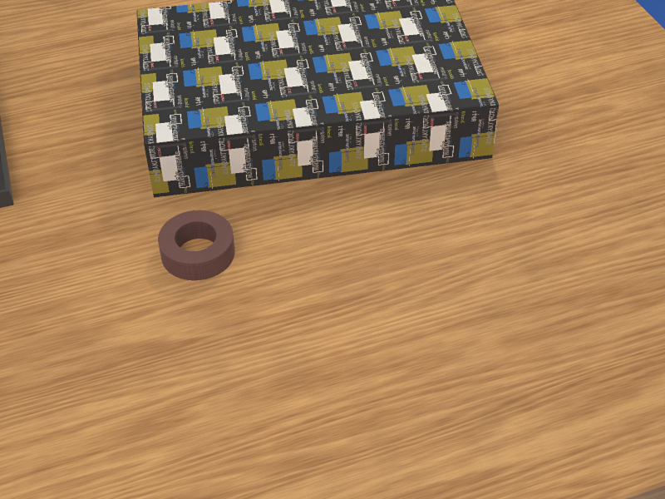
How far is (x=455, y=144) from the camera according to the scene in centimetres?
87.9

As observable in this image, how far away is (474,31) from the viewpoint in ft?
3.372

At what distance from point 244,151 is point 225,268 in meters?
0.100

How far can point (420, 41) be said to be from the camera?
0.916 metres

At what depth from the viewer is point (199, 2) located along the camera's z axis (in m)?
1.069

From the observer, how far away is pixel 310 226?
844mm

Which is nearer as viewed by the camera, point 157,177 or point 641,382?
point 641,382

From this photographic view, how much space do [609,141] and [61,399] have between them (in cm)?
50.2

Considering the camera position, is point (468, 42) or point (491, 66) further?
point (491, 66)

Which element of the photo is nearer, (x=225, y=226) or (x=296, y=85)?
(x=225, y=226)

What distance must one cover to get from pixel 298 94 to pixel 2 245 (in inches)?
10.45

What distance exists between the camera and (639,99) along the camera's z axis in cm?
95.1

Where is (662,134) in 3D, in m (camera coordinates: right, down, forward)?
(0.286, -0.100, 0.917)

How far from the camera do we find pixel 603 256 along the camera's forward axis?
2.681ft

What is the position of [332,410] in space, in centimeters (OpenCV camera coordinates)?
(0.0, 10.9, 72.1)

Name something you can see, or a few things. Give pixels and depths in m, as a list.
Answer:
- box [307,91]: 0.870 m

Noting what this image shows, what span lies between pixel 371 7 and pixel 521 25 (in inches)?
6.68

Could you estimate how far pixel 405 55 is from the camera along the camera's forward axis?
903mm
